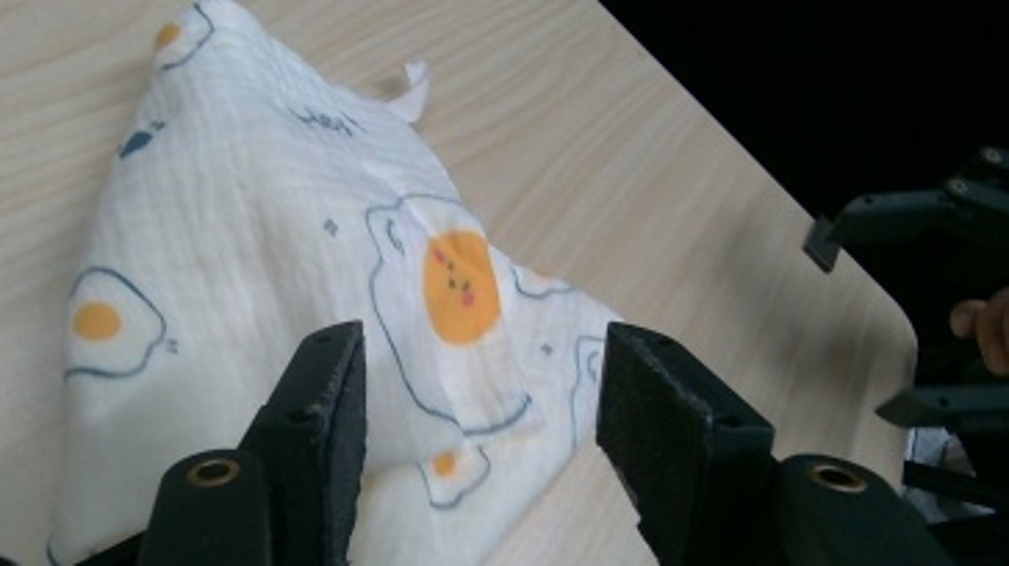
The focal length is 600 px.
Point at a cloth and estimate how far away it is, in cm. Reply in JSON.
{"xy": [284, 226], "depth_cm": 15.1}
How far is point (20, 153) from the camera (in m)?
0.169
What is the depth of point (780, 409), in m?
0.275
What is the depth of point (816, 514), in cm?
6.1
